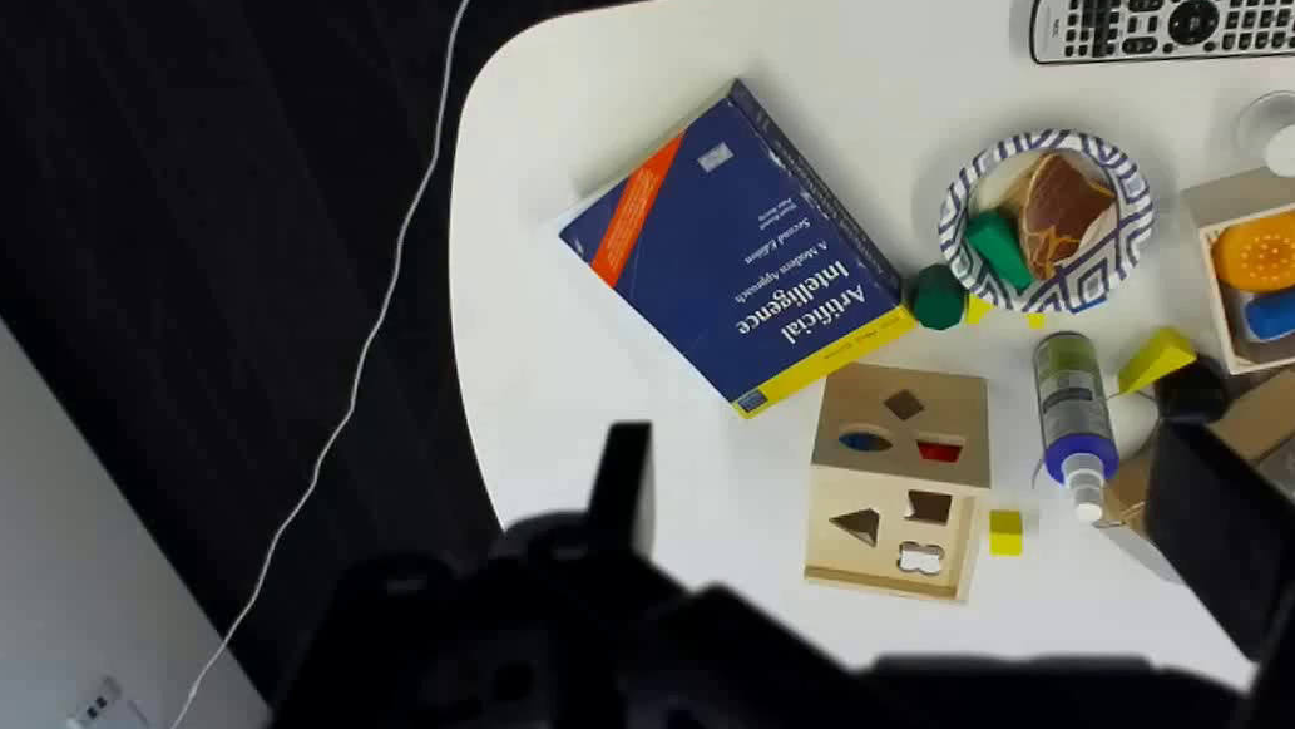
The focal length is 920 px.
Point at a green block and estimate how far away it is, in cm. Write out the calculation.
Pixel: (988, 234)
Opposite edges: (974, 217), (1032, 278)
Size in pixels = sqrt((1032 - 974)^2 + (278 - 217)^2) = 84 px
Actual size ≈ 6.7 cm
Distance from the camera = focal length * actual size / size in pixels = 920 * 6.7 / 84 = 73.4 cm
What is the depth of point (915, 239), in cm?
74.3
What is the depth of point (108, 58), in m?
1.602
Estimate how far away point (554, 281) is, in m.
0.833
